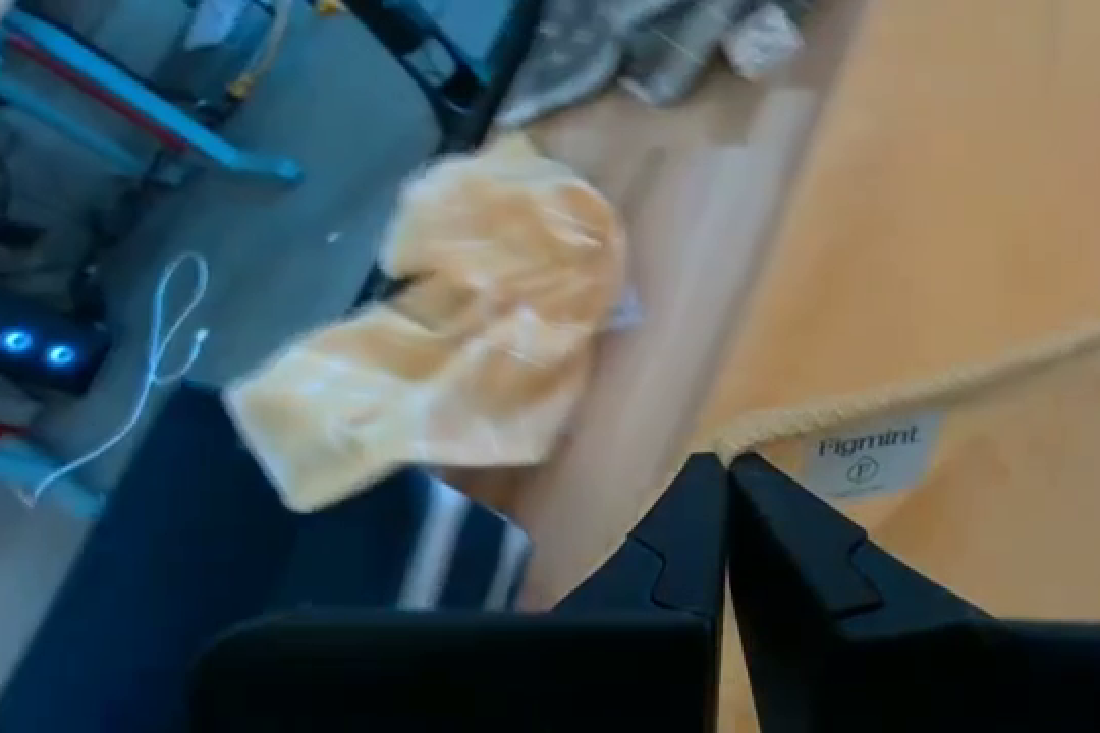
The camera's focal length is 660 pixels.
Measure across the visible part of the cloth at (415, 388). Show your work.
Real span ≈ 27.6 cm
Edges: (307, 510), (593, 189)
Span in the image = √((593 - 307)² + (510 - 189)²) = 430 px
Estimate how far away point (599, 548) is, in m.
0.42
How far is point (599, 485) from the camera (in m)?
0.44
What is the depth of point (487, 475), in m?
0.48
